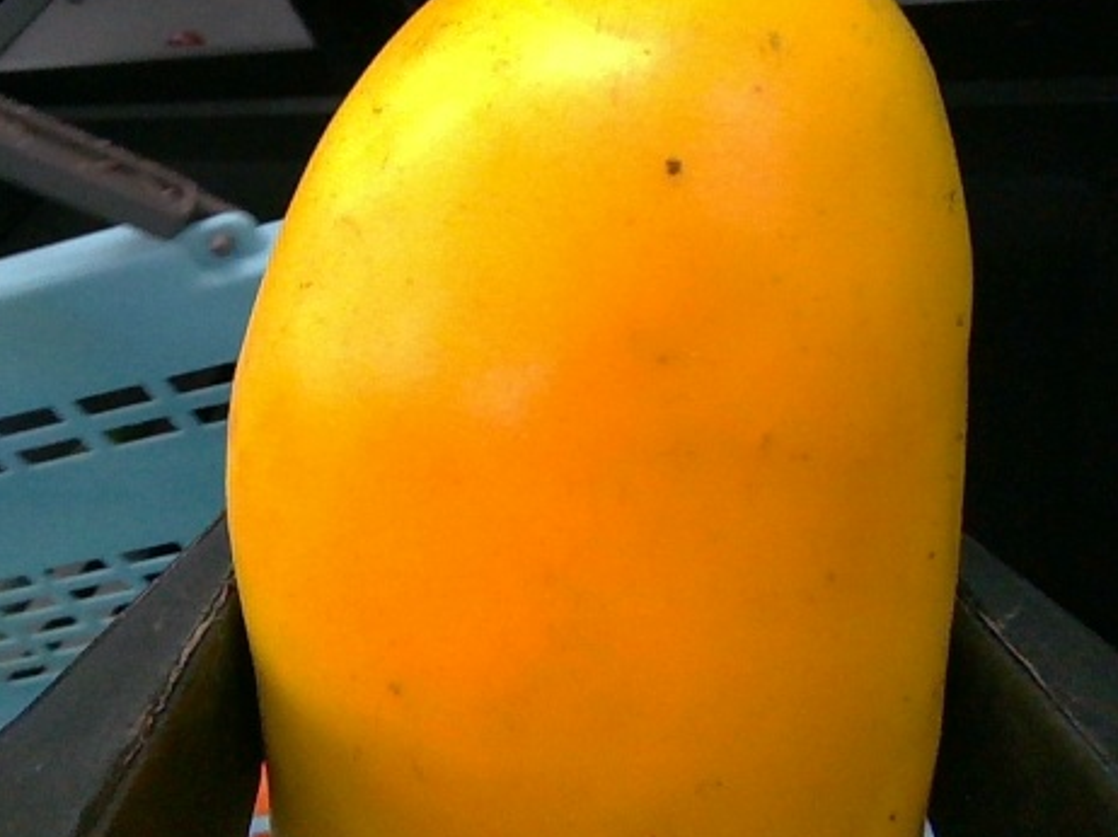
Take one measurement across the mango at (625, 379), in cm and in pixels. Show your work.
True span ≈ 5.8 cm
Endpoints: (235, 379), (966, 379)
Span in pixels = 966 − 235 = 731 px
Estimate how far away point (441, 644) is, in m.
0.066
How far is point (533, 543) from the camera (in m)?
0.065
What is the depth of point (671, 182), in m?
0.065
